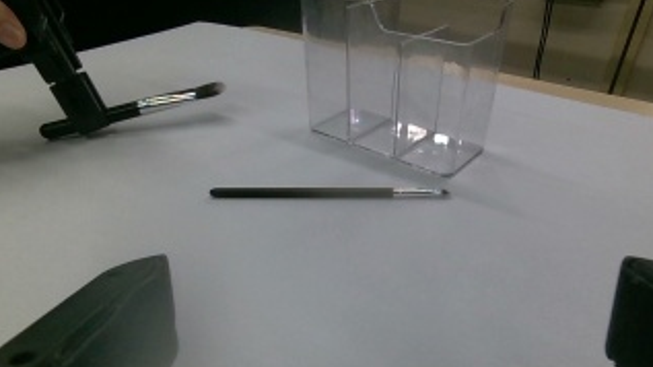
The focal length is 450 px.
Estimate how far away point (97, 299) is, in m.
0.066
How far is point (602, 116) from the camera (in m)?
0.375
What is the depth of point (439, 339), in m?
0.191
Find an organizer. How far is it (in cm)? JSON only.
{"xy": [402, 60], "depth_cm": 27.0}
